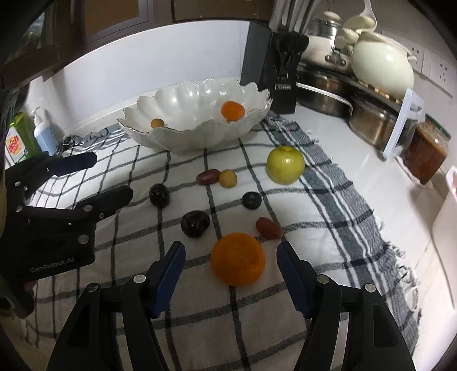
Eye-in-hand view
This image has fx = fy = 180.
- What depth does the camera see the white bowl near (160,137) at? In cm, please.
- Around 20.3 centimetres.
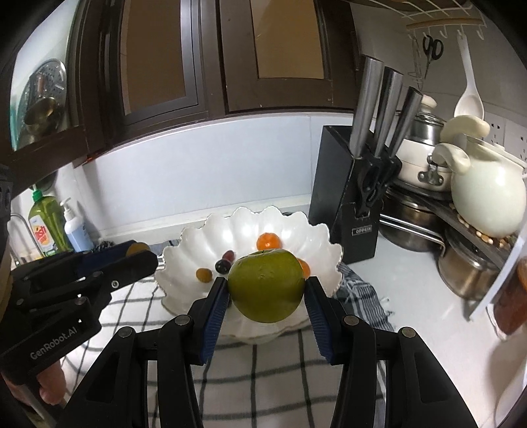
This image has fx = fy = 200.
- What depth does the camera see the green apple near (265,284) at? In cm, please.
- Around 10.7 centimetres.
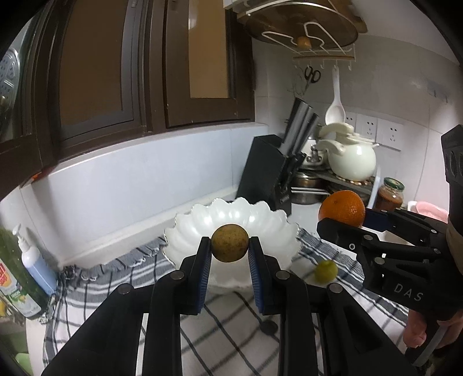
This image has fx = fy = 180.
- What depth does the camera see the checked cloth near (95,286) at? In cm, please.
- Around 27.0 centimetres.
